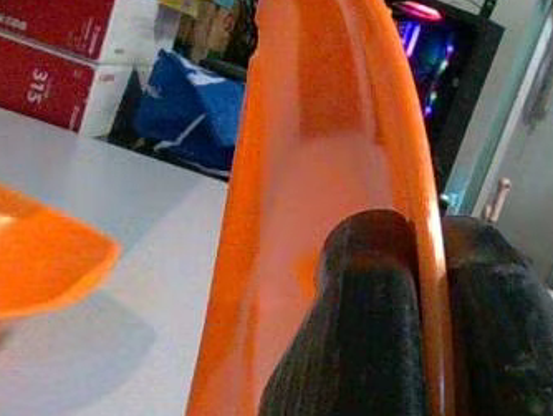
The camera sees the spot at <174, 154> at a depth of 39.7 in.
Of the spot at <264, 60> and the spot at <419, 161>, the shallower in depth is the spot at <419, 161>.
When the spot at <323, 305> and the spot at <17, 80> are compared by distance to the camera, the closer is the spot at <323, 305>.
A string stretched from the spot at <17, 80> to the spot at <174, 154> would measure 9.0 in.
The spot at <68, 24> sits 35.6 in from the camera.
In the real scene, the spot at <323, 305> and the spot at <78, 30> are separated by 35.7 in, point to point.
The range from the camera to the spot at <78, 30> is 35.6 in.
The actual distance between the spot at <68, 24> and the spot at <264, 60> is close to 30.4 in.
